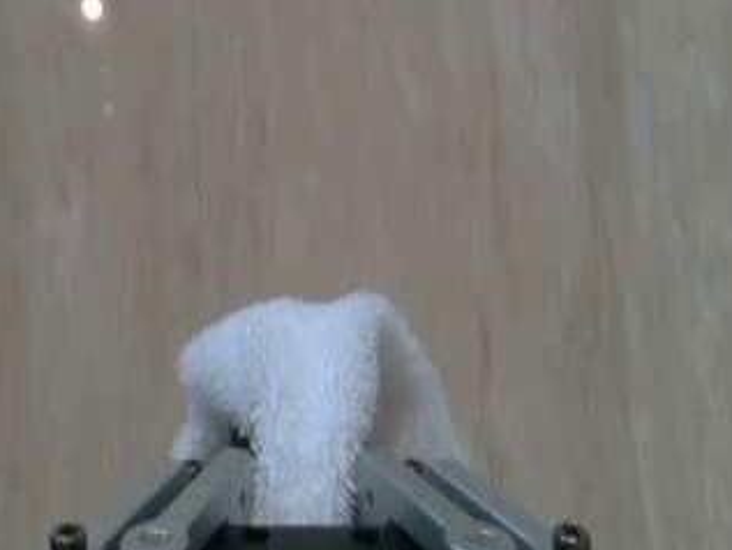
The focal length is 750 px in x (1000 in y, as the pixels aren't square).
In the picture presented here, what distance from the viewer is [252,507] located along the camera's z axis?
0.653 feet

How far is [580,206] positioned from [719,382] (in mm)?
78

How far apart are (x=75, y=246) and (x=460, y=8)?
0.174 meters

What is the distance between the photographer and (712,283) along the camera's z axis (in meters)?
0.336

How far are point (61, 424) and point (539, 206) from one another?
0.202 metres

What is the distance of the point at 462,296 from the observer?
0.314 m

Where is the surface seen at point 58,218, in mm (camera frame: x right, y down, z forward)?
(-119, -16, 276)

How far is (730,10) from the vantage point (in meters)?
0.344

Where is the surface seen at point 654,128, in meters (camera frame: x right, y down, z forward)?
(0.120, -0.047, 0.335)

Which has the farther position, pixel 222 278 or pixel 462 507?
pixel 222 278

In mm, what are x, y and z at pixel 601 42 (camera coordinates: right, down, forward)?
(98, -74, 331)

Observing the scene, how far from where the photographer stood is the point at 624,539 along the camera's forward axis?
12.88 inches

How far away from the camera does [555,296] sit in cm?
32.3

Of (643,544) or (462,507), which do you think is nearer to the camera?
(462,507)

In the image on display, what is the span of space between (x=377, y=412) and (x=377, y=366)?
1.0 cm

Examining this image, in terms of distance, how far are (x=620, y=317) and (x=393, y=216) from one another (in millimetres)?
99

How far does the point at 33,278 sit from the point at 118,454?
2.37 inches

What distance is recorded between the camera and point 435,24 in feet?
1.034

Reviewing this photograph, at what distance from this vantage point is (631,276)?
0.330 meters

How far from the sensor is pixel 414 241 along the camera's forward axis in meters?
0.311

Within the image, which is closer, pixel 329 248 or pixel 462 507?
pixel 462 507
